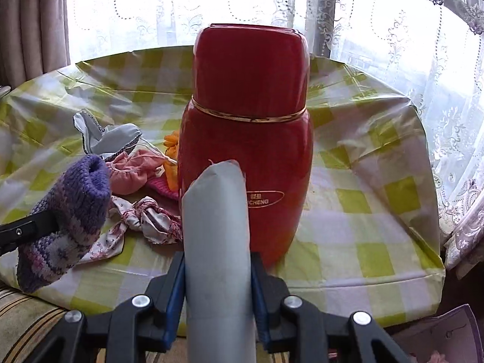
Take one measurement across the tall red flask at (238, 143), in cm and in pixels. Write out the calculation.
Physical size ≈ 10.9 cm
Endpoints: (179, 138), (312, 151)
Apparent size = sqrt((312 - 179)^2 + (151 - 138)^2) = 134 px
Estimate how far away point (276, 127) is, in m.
0.151
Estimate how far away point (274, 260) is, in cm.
24.7
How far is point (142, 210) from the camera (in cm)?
28.7
